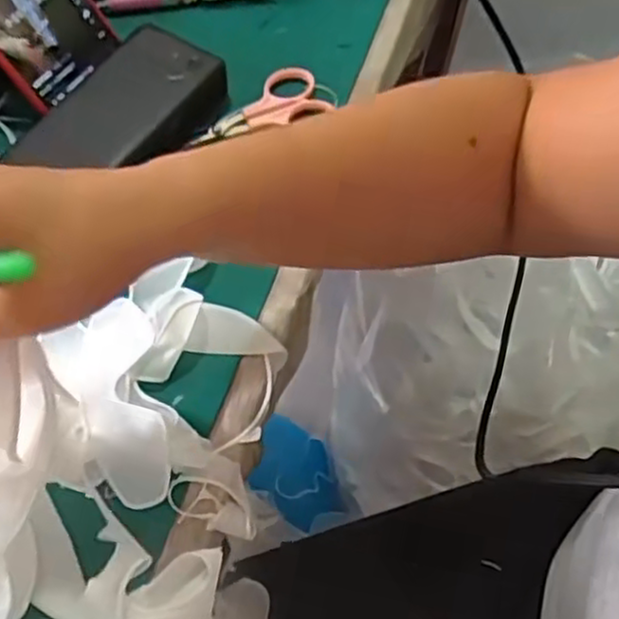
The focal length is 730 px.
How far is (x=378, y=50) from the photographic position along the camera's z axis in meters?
0.568

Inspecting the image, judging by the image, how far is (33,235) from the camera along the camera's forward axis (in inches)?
10.26

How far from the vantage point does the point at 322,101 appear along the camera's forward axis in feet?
1.671

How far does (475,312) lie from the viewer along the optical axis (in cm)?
78.4

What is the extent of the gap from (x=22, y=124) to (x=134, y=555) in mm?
312

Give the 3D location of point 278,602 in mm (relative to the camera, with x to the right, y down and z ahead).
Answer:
(-23, 213, 504)

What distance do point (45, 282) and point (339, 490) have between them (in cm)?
82.9

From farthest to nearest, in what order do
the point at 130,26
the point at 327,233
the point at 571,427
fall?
the point at 571,427 > the point at 130,26 > the point at 327,233

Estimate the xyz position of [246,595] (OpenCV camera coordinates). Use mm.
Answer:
(-41, 187, 453)

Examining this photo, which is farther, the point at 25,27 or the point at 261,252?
the point at 25,27

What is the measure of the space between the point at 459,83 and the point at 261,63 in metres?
0.191

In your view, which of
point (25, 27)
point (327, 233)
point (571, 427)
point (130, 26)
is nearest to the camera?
point (327, 233)

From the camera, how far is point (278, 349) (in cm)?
41.2

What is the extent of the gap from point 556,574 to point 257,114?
1.150ft

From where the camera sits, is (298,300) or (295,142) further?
(298,300)

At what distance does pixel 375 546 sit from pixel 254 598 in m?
0.108

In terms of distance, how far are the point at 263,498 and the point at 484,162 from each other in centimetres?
69.0

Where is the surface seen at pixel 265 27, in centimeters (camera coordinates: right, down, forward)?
(-3.4, -19.6, 56.0)

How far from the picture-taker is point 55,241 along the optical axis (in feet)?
0.862

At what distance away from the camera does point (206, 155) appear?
1.019 feet

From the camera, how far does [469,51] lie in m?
0.841

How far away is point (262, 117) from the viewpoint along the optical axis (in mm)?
497

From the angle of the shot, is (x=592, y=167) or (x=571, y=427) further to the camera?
(x=571, y=427)
